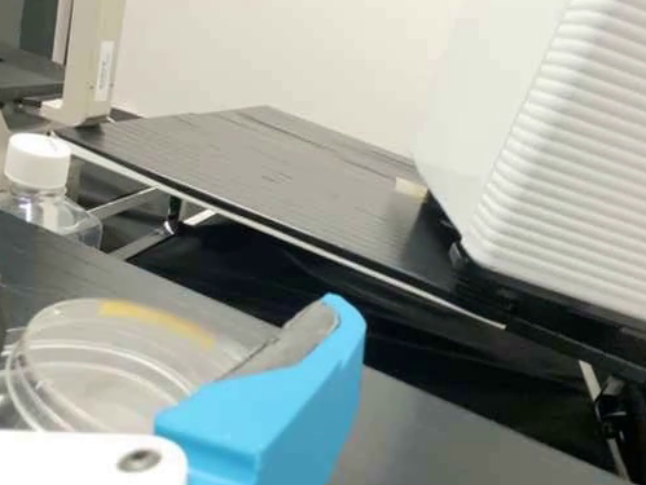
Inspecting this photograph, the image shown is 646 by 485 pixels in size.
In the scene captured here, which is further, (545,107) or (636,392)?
(636,392)

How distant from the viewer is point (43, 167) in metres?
0.400

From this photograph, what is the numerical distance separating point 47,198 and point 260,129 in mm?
388

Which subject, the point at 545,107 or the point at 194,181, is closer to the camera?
the point at 545,107

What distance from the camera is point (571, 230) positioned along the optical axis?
1.159 feet

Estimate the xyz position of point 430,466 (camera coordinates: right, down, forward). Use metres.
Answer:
(0.043, 0.089, 0.231)

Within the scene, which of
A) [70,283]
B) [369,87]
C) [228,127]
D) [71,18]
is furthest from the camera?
[369,87]

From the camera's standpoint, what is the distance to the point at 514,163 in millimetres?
349

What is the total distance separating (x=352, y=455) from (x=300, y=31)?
36.33 inches

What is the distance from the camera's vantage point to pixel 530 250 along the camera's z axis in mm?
361

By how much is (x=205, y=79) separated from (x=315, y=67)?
213 mm

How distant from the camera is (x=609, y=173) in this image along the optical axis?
339 millimetres

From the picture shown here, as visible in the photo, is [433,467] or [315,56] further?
[315,56]

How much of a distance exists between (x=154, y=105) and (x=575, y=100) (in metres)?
0.947

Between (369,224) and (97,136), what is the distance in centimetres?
24.7

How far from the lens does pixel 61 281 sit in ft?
0.926

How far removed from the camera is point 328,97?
104.8 centimetres

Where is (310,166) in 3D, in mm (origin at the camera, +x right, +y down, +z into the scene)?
(-15, -88, 671)

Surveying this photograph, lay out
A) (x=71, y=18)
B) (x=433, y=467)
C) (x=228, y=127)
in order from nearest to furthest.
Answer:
(x=433, y=467) → (x=71, y=18) → (x=228, y=127)

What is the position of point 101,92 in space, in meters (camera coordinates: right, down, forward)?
(-0.186, -0.126, 0.497)

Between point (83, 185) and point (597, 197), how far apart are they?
451mm

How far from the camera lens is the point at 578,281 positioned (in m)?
0.364

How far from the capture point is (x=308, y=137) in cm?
82.5
